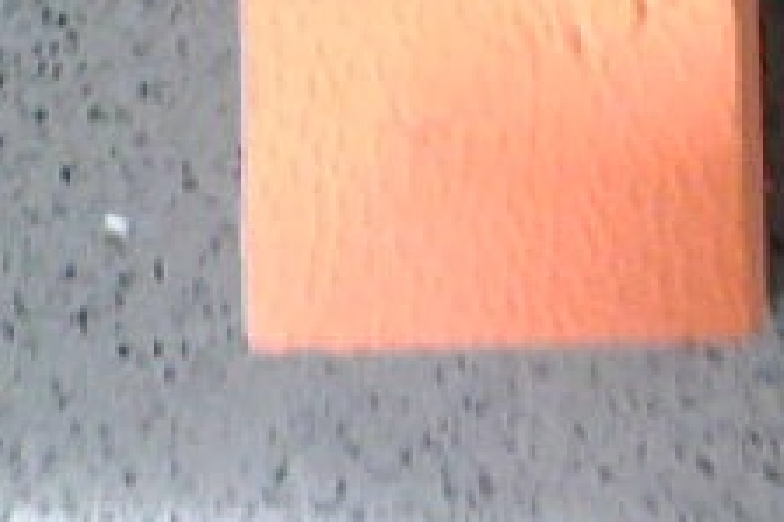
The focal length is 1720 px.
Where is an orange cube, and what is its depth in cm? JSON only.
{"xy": [502, 22], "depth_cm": 20.0}
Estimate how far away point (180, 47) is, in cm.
27.0
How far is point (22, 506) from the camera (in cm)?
27.0
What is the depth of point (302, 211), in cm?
20.2
